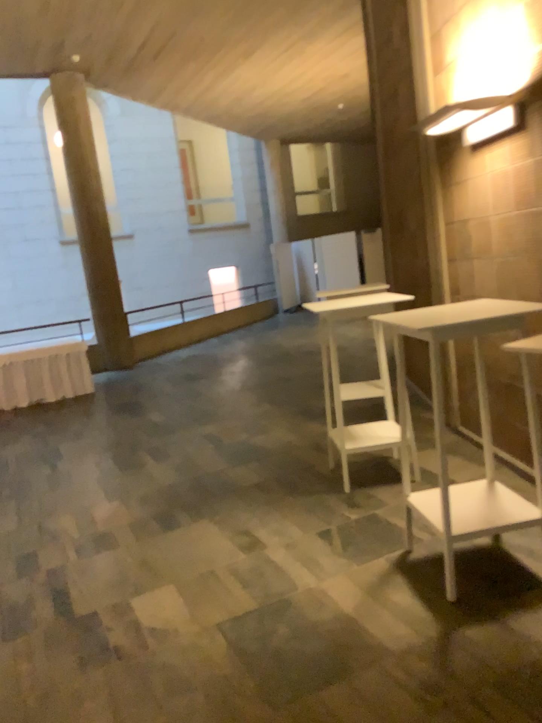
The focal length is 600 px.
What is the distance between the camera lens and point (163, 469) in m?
4.55

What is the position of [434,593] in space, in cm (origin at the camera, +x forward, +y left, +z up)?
(255, -70, -102)

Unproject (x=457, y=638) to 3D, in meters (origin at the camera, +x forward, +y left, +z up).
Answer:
(2.25, -0.70, -1.07)

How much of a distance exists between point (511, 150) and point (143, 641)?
10.1ft

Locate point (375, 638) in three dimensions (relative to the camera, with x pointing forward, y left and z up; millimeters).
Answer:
(2307, -408, -1097)

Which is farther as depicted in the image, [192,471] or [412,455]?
[192,471]

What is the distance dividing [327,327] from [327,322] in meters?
0.04

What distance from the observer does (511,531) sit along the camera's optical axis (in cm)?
289

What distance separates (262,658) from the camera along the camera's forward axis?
2.28 m

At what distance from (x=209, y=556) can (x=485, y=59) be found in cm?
316

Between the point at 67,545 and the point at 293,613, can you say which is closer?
the point at 293,613

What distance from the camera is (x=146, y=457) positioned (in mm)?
4852

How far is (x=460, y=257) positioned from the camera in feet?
13.7

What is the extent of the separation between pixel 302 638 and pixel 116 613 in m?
0.90

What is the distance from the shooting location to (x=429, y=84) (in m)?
4.34

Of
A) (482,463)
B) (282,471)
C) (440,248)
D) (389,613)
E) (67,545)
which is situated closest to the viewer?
(389,613)

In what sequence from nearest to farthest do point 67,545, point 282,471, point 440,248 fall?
1. point 67,545
2. point 282,471
3. point 440,248

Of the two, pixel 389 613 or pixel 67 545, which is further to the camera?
pixel 67 545

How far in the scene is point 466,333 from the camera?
7.83ft

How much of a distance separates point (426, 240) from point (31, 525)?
12.1ft

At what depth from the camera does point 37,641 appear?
2576mm

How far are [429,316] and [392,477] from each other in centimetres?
171

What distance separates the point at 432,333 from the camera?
7.84 feet
